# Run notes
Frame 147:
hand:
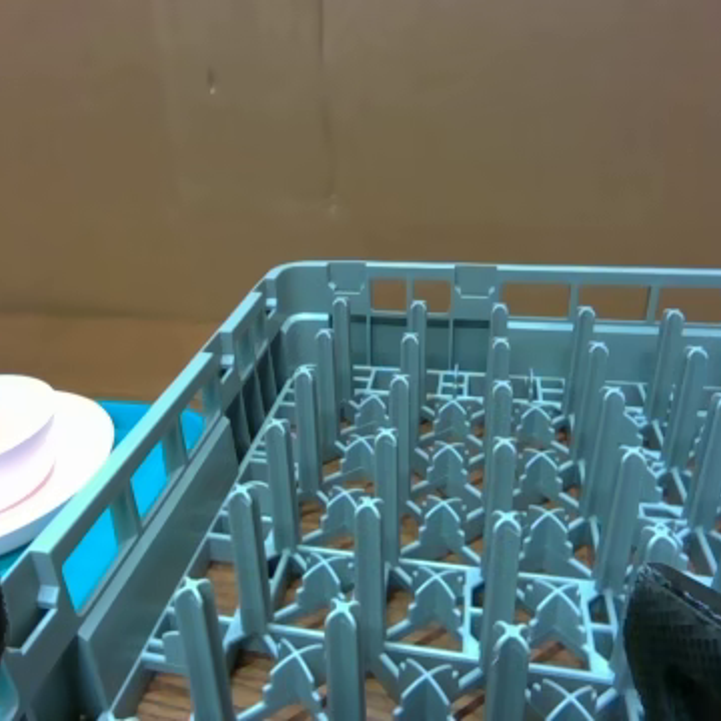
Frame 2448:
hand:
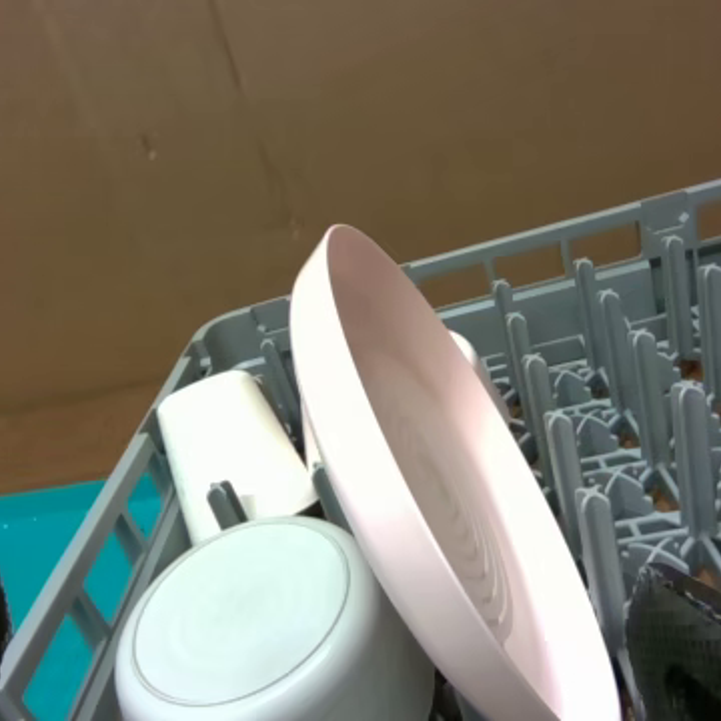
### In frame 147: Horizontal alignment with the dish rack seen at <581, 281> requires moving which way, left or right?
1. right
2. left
1. right

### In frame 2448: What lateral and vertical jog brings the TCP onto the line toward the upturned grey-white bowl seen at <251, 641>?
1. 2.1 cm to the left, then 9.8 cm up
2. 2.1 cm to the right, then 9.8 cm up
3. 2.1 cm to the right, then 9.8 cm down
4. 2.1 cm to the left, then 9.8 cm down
4. 2.1 cm to the left, then 9.8 cm down

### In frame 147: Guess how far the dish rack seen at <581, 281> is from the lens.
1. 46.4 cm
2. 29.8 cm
1. 46.4 cm

